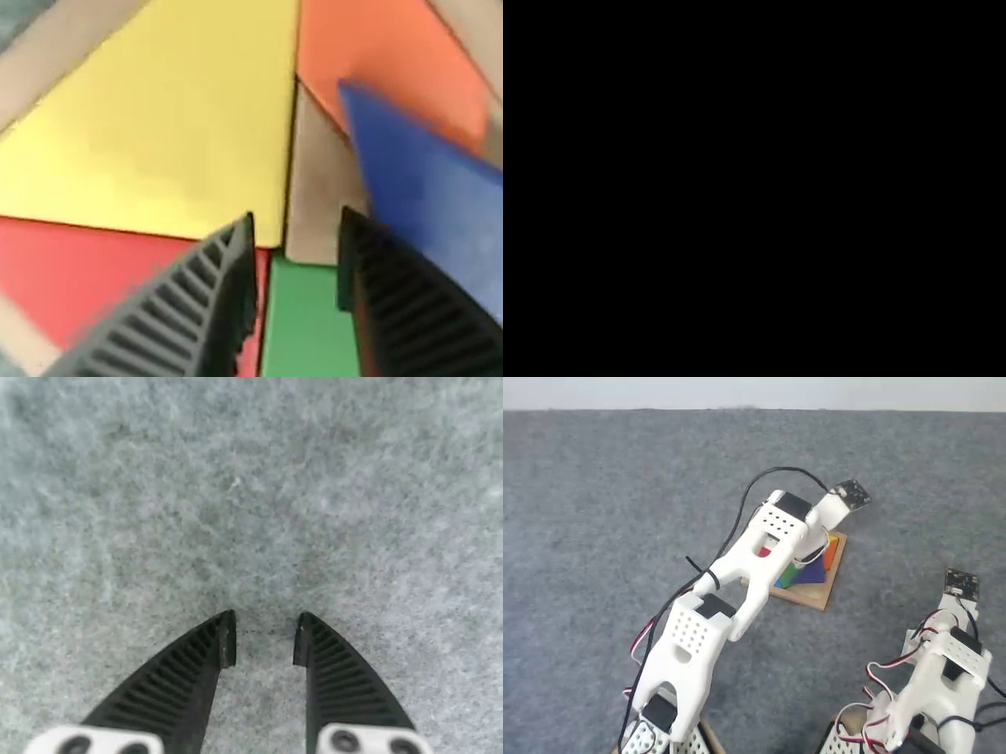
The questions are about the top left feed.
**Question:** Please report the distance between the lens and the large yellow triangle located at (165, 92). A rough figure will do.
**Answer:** The large yellow triangle located at (165, 92) sits about 12 centimetres away.

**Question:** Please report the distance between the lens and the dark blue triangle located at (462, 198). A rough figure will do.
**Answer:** The dark blue triangle located at (462, 198) sits about 11 centimetres away.

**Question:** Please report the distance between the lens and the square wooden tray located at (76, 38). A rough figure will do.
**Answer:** The square wooden tray located at (76, 38) sits about 12 centimetres away.

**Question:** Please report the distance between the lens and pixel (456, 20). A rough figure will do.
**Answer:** Pixel (456, 20) sits about 11 centimetres away.

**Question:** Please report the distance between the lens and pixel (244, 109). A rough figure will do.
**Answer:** Pixel (244, 109) sits about 12 centimetres away.

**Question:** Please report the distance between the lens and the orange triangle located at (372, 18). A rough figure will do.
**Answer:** The orange triangle located at (372, 18) sits about 11 centimetres away.

